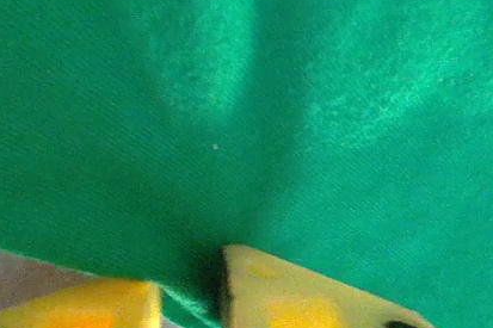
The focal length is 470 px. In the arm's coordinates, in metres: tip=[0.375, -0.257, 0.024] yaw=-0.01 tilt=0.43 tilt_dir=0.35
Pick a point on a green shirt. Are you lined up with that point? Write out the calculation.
Green shirt: pixel (201, 25)
Spot straight below the gripper: (188, 271)
Error right in the image ≈ 0.006 m
Error up in the image ≈ 0.047 m
Image right, in the arm's axes = (cos(yaw), sin(yaw)) = (cos(-0.01), sin(-0.01)) = (1.000, -0.010)
Image up, in the arm's axes = (-sin(yaw), cos(yaw)) = (0.010, 1.000)
Move = error right × image right + error up × image up = 0.006 × (1.000, -0.010) + 0.047 × (0.010, 1.000) = (0.006, 0.047) m
Goal = tip + move = (0.375, -0.257) + (0.006, 0.047) = (0.381, -0.210) m
Length of the move = √(0.006² + 0.047²) = 0.047 m
Lined up (within 0.02 m)? 0.047 ≥ 0.02, so no
